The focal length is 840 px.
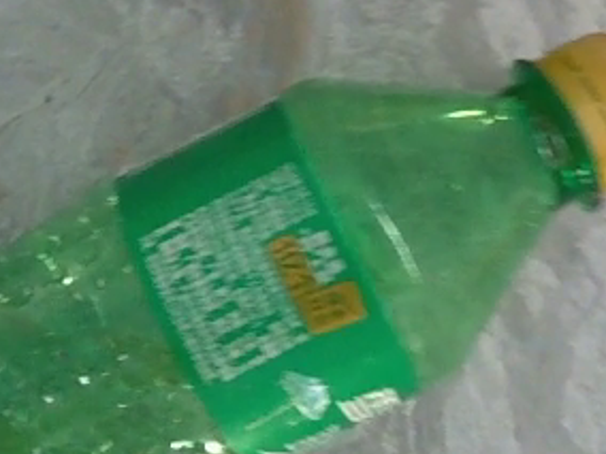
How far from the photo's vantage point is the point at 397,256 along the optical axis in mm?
133

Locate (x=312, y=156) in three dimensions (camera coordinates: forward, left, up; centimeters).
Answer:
(13.3, -0.2, 1.1)

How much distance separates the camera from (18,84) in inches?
7.40

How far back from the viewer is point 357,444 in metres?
0.195

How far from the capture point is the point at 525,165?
0.472 feet

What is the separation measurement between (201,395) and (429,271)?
0.132 feet

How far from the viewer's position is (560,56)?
149 millimetres

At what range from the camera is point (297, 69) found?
187 millimetres

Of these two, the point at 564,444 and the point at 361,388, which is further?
the point at 564,444

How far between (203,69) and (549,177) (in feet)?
0.269

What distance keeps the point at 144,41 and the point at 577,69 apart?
9.5 cm

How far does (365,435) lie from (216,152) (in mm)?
87

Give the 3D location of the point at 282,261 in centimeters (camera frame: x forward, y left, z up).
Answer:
(13.0, 0.3, -0.5)

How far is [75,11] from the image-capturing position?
18.6 cm

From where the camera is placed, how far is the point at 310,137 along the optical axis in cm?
13.5

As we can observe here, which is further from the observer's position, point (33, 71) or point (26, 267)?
point (33, 71)

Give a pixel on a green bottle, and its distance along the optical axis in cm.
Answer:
(227,314), 13.1 cm

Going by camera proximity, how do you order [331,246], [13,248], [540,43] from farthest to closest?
[540,43], [13,248], [331,246]
